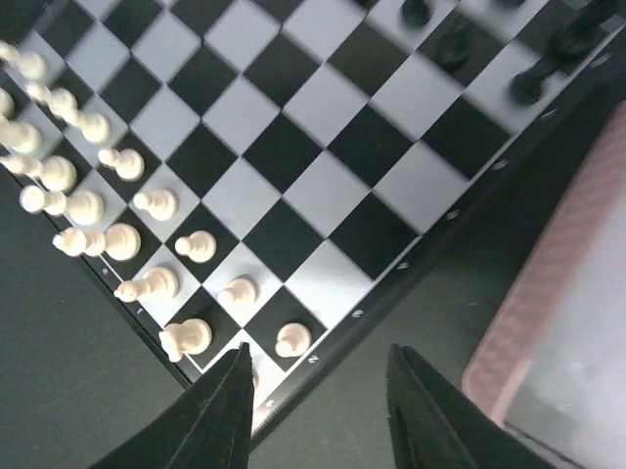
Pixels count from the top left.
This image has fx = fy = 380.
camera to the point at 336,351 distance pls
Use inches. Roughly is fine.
7 inches
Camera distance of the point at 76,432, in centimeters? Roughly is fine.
23 centimeters
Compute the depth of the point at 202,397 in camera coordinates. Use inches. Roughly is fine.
3 inches
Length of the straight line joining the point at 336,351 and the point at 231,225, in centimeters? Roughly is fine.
8 centimeters
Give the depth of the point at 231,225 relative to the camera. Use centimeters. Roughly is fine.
20 centimeters
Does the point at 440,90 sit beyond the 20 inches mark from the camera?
No
